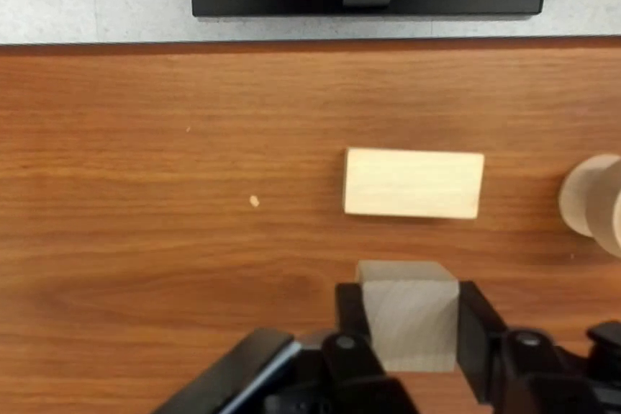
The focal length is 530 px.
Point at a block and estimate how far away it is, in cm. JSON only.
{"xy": [420, 184], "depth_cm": 23.7}
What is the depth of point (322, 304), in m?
0.281
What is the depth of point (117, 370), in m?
0.293
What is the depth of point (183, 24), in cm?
93.4
